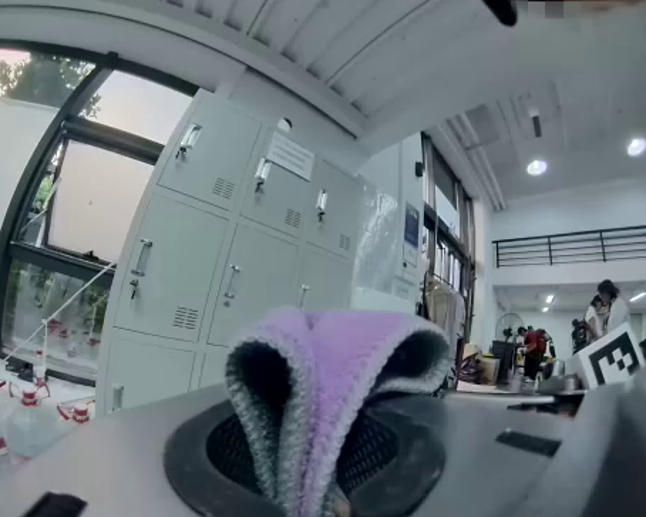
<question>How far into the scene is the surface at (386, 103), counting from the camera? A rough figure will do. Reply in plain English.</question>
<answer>The surface at (386, 103) sits about 1.7 meters away.</answer>
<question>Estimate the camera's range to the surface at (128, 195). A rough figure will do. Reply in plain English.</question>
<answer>Close to 1.0 meters.</answer>
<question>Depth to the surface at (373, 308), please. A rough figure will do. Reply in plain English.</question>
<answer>1.0 meters from the camera.</answer>
